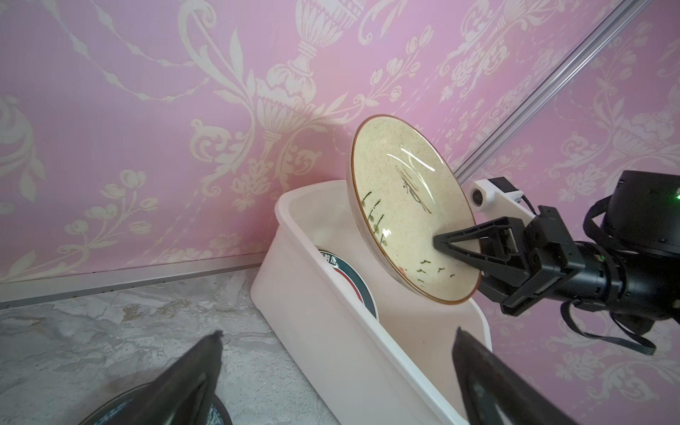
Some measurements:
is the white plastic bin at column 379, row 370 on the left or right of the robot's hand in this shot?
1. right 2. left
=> 1
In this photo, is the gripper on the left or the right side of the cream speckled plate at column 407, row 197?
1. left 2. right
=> 1
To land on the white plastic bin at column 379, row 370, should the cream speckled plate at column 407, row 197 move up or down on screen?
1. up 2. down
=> 2
